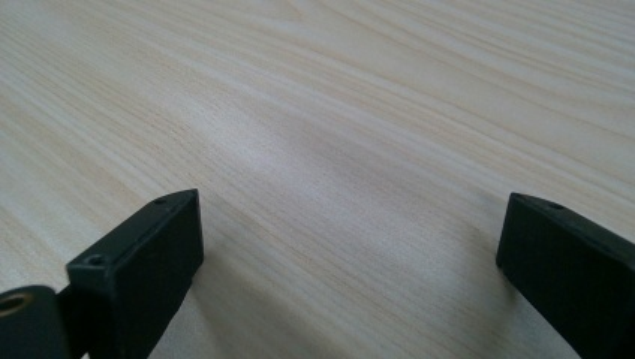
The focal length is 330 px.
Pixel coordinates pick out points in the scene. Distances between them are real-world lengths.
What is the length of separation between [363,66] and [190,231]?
10.0 cm

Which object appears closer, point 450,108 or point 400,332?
point 400,332

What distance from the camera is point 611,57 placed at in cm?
13.8

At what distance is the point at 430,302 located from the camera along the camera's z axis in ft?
0.309

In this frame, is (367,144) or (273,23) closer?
(367,144)

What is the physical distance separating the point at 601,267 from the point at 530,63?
10.8cm

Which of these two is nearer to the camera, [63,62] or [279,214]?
[279,214]

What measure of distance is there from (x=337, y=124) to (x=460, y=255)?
0.202 ft

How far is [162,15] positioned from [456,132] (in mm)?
141

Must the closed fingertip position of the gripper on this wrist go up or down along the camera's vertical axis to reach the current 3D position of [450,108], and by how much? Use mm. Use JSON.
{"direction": "up", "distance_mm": 34}

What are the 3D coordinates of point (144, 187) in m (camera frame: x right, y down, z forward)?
(-0.059, 0.003, 0.111)

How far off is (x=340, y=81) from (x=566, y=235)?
9.4 centimetres

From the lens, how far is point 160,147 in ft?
0.389

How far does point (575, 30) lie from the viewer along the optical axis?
14.6 centimetres

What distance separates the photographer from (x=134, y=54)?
0.140 meters

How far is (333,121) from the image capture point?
0.124 meters

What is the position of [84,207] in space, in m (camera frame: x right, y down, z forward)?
(-0.078, 0.009, 0.108)

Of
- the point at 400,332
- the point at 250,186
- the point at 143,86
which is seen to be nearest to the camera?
the point at 400,332

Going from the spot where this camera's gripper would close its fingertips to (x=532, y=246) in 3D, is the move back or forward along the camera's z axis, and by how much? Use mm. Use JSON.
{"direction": "back", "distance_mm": 36}

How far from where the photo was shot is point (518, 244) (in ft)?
0.264

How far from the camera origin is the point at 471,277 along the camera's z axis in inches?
3.85

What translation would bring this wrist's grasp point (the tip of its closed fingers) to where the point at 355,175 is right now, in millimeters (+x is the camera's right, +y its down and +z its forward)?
(5, -8, 1)

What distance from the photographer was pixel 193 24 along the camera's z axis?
0.149 metres

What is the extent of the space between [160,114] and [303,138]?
0.185 feet

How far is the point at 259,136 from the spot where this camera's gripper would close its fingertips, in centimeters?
3.8

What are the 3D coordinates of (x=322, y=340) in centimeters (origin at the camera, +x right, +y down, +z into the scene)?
(0.2, 4.5, 9.0)

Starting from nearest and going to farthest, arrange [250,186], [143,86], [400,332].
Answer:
1. [400,332]
2. [250,186]
3. [143,86]
